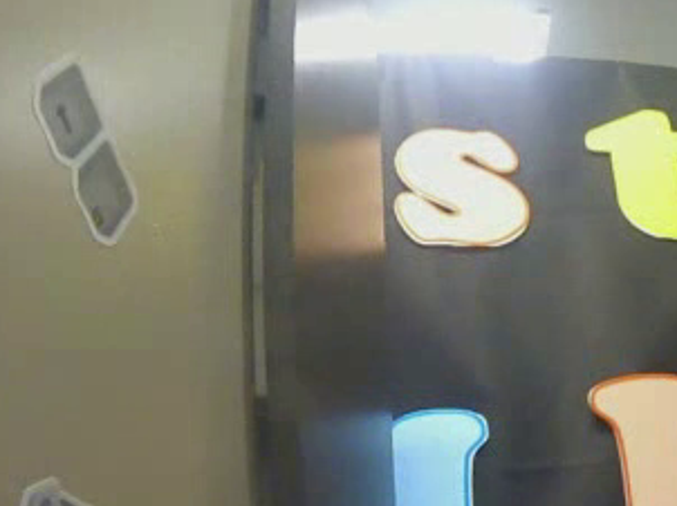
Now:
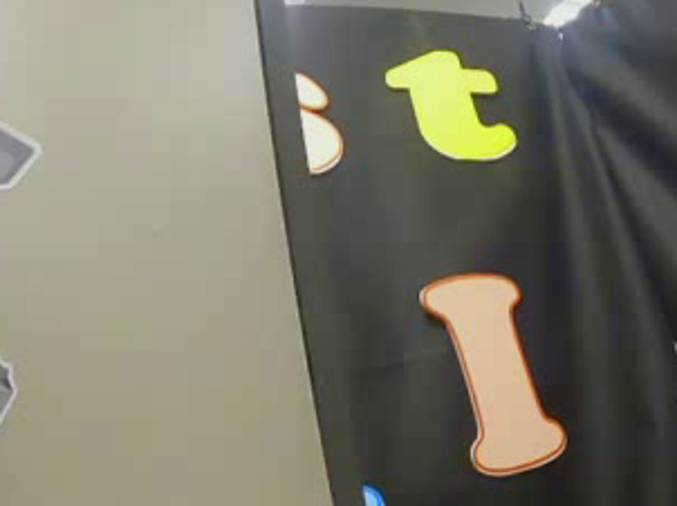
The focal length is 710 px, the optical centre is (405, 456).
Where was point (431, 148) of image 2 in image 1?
[629, 224]
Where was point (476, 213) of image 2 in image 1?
[669, 303]
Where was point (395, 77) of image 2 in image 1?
[595, 138]
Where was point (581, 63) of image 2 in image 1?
out of view
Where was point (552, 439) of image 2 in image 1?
out of view
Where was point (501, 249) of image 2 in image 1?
out of view
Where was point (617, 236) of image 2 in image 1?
out of view
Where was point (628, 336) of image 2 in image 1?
out of view
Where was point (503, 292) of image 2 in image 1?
out of view
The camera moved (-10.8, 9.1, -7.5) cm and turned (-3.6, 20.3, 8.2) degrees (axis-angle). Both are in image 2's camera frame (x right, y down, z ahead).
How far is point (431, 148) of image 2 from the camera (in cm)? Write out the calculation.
Same point in image 1: (629, 224)
Lens distortion: too large to triangulate
Depth ≈ 96.1 cm
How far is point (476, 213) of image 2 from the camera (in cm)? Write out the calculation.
Same point in image 1: (669, 303)
Lens distortion: too large to triangulate
Depth ≈ 96.6 cm
